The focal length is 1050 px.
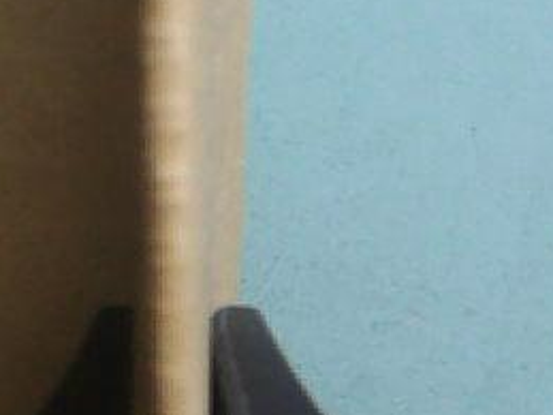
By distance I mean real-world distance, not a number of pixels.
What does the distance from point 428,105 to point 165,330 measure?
34.0 centimetres

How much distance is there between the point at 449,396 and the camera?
1.272 feet

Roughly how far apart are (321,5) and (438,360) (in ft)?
0.465

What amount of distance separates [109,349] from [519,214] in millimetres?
323

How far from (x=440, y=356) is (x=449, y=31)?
0.128 metres

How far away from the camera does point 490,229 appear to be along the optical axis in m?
0.407

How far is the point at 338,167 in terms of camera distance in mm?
402

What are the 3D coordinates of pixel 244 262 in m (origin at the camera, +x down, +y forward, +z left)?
(0.020, 0.385, 0.012)

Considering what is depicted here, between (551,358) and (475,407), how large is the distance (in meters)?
0.035

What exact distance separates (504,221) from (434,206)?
0.027 metres

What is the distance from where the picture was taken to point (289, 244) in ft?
1.280

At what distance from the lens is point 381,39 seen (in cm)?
41.9

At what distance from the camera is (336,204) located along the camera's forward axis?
1.305 feet

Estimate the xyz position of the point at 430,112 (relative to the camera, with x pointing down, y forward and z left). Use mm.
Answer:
(-37, 414, -59)

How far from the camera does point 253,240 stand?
38.8 centimetres

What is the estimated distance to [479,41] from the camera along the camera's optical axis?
0.426 metres

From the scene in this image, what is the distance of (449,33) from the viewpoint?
425mm

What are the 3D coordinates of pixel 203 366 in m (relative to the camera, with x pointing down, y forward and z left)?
(0.013, 0.090, 0.006)
